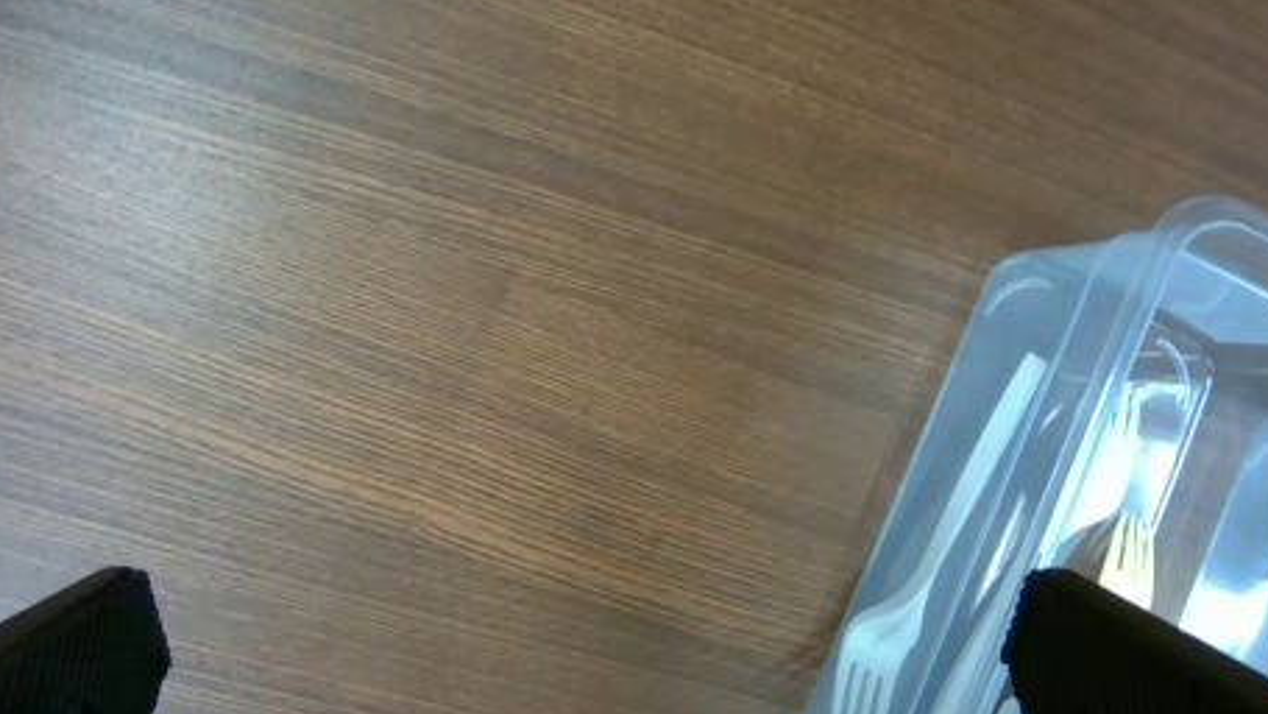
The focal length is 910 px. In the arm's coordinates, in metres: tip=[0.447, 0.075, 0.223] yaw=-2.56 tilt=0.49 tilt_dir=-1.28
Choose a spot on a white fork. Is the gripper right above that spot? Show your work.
White fork: at (887, 626)
Going straight down, the gripper lands at: (494, 392)
Gap right in the image ≈ 0.153 m
Gap up in the image ≈ -0.092 m
Image right, in the arm's axes = (cos(yaw), sin(yaw)) = (cos(-2.56), sin(-2.56)) = (-0.836, -0.549)
Image up, in the arm's axes = (-sin(yaw), cos(yaw)) = (0.549, -0.836)
Move = gap right * image right + gap up * image up = 0.153 * (-0.836, -0.549) + (-0.092) * (0.549, -0.836) = (-0.178, -0.007) m
Goal = tip + move = (0.447, 0.075) + (-0.178, -0.007) = (0.269, 0.068) m
Distance to move = sqrt((-0.178)^2 + (-0.007)^2) = 0.178 m
Lined up (within 0.02 m)? 0.178 >= 0.02, so no
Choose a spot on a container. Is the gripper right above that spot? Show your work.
Container: at (1210, 386)
Going straight down, the gripper lands at: (494, 392)
Gap right in the image ≈ 0.293 m
Gap up in the image ≈ 0.001 m
Image right, in the arm's axes = (cos(yaw), sin(yaw)) = (cos(-2.56), sin(-2.56)) = (-0.836, -0.549)
Image up, in the arm's axes = (-sin(yaw), cos(yaw)) = (0.549, -0.836)
Move = gap right * image right + gap up * image up = 0.293 * (-0.836, -0.549) + 0.001 * (0.549, -0.836) = (-0.244, -0.162) m
Goal = tip + move = (0.447, 0.075) + (-0.244, -0.162) = (0.203, -0.087) m
Distance to move = sqrt((-0.244)^2 + (-0.162)^2) = 0.293 m
Lined up (within 0.02 m)? 0.293 >= 0.02, so no
